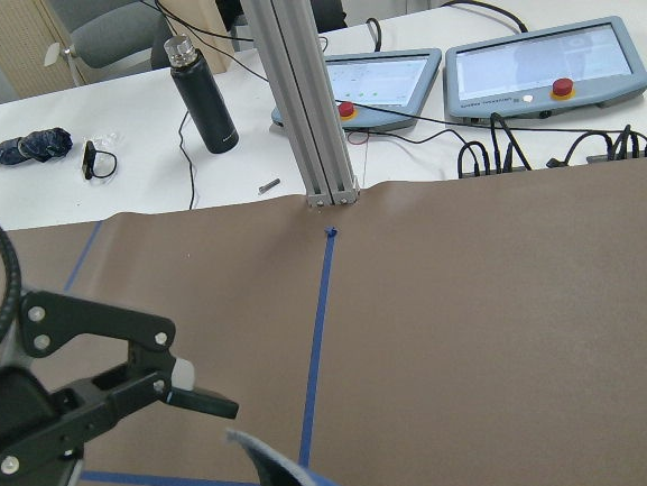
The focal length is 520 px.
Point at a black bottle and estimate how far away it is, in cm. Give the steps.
Pixel: (204, 95)
Opposite edges: (173, 36), (226, 151)
Span in pixels = sqrt((226 - 173)^2 + (151 - 36)^2) = 127 px
Physical span: about 23.3 cm
Distance = focal length * physical span / span in pixels = 520 * 23.3 / 127 = 95.4 cm
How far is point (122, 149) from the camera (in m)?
1.185
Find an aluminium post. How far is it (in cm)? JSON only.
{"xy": [301, 102], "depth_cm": 58.2}
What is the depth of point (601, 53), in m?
0.863
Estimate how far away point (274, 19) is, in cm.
51.7
